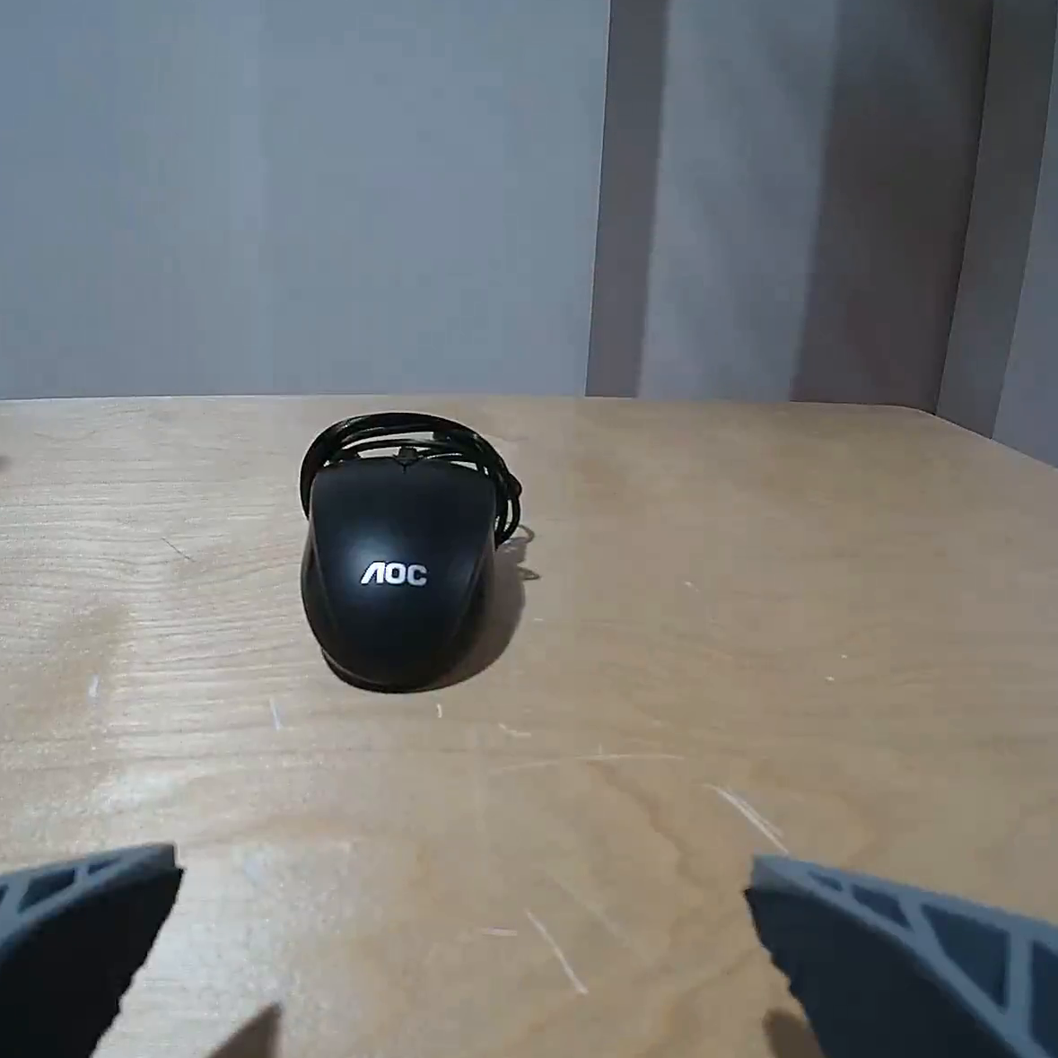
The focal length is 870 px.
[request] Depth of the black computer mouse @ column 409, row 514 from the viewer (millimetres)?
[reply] 246 mm
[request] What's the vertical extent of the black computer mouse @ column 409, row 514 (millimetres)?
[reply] 46 mm
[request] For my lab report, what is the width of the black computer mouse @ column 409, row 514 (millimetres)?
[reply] 54 mm
